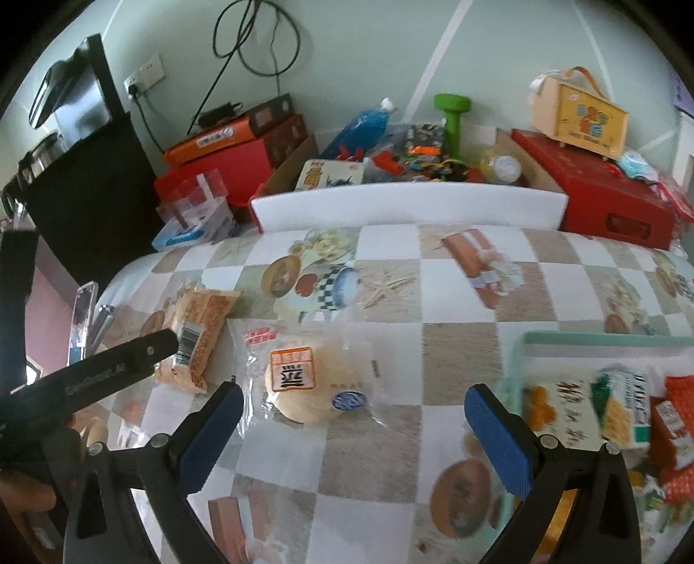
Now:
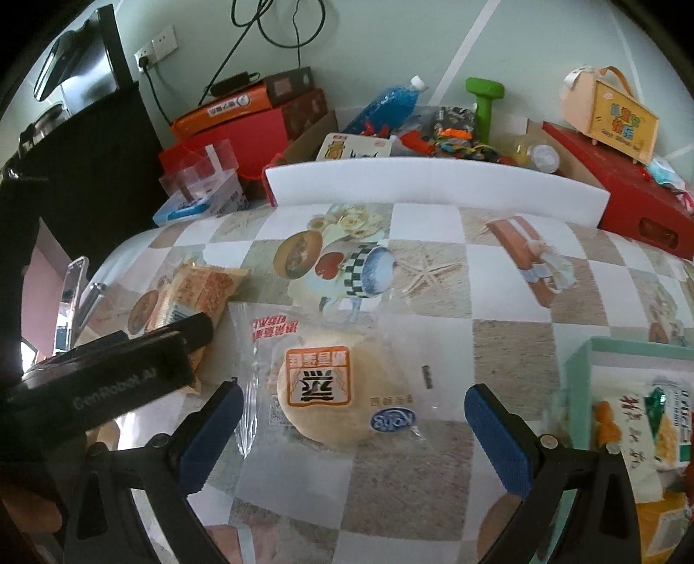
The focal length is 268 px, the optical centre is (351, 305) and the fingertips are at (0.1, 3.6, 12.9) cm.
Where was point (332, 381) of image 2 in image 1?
[302, 372]
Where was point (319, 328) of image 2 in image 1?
[297, 336]
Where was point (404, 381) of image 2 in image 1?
[357, 371]
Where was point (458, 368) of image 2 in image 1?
[408, 362]
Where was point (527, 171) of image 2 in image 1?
[483, 185]
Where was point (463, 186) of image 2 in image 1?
[424, 205]
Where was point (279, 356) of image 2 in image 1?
[265, 357]
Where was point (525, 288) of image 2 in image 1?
[472, 294]
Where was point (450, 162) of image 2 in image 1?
[412, 186]
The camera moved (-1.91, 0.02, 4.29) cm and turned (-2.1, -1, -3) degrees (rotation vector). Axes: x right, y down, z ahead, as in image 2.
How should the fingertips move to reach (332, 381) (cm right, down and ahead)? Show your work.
Same point in image 1: (302, 372)
Lens distortion: too large to triangulate
Depth by eye: about 10.2 cm
Right of the camera = (x - centre x) * depth / focal length = (332 - 351) * 10.2 / 268 = -0.7 cm
Down from the camera = (y - centre y) * depth / focal length = (381 - 305) * 10.2 / 268 = 2.9 cm
Offset = (right, down, depth) - fingertips = (-0.7, 2.9, 10.2) - (0.1, 3.6, 12.9) = (-0.8, -0.7, -2.7) cm
Between the fingers? maybe
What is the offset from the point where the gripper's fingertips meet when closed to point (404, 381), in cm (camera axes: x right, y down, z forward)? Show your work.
Same point in image 1: (357, 371)
Lens distortion: small
With the camera's turn undone = (357, 371) rotated by (2.1, 1, 3) degrees = (358, 361)
Parallax in x = 358 - 404 = -46 px
Pixels from centre = 358 - 351 = 7 px
Depth = (focal length * move right - pixels from centre * move ahead) / parallax = (268 * (-1.91) - 7 * 4.29) / (-46) = (-511.88 - 30.03) / (-46) = -541.91 / (-46) = 11.8 cm
Right of the camera: about 2.5 cm
Down from the camera: about 3.5 cm
Offset = (right, down, depth) - fingertips = (2.5, 3.5, 11.8) - (0.1, 3.6, 12.9) = (2.4, -0.1, -1.1) cm
Between the fingers? maybe
